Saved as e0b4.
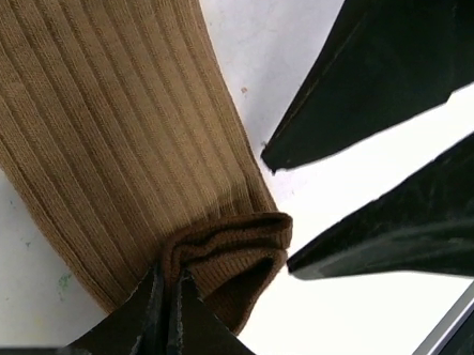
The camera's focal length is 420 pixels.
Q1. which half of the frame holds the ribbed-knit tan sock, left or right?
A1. left

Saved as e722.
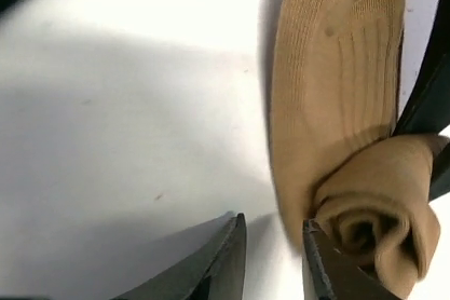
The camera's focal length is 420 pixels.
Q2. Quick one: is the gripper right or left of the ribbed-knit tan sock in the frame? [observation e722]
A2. left

